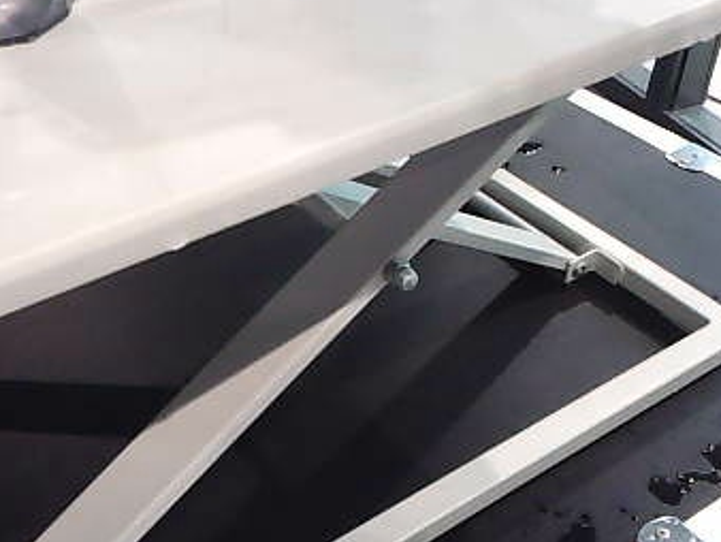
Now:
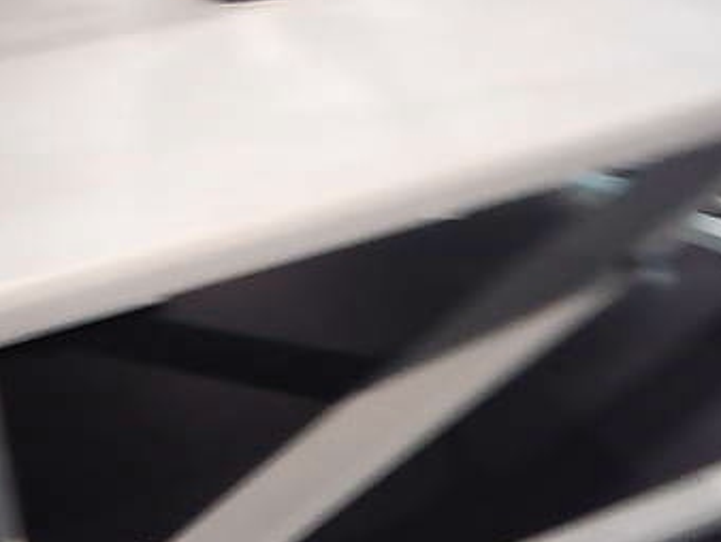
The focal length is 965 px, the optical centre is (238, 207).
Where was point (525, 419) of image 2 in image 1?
[320, 427]
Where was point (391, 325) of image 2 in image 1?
[187, 352]
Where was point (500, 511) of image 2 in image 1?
[302, 520]
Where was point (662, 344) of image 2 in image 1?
[436, 340]
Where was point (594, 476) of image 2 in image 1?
[385, 473]
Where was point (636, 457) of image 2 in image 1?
[421, 449]
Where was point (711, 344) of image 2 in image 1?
[478, 334]
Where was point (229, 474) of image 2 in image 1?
[34, 527]
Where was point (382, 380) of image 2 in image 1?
[177, 410]
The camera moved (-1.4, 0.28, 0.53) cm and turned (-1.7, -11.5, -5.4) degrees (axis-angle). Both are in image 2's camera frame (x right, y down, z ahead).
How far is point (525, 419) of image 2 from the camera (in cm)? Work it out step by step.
In image 1: (320, 427)
Lens distortion: small
Without the rotation = (320, 427) rotated by (1.7, 11.5, 5.4) degrees = (499, 421)
Disparity in x = 499 - 525 = -26 px
Pixels from centre = 499 - 238 = 261 px
Depth = (focal length * move right - pixels from centre * move ahead) / disparity = (965 * (-1.4) - 261 * 0.53) / (-26) = (-1351 - 138.33) / (-26) = -1489.33 / (-26) = 57.3 cm
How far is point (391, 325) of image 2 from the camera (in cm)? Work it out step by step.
In image 1: (187, 352)
Lens distortion: small
Without the rotation = (187, 352) rotated by (1.7, 11.5, 5.4) degrees = (369, 328)
Disparity in x = 369 - 391 = -22 px
Pixels from centre = 369 - 238 = 131 px
Depth = (focal length * move right - pixels from centre * move ahead) / disparity = (965 * (-1.4) - 131 * 0.53) / (-22) = (-1351 - 69.43) / (-22) = -1420.43 / (-22) = 64.6 cm
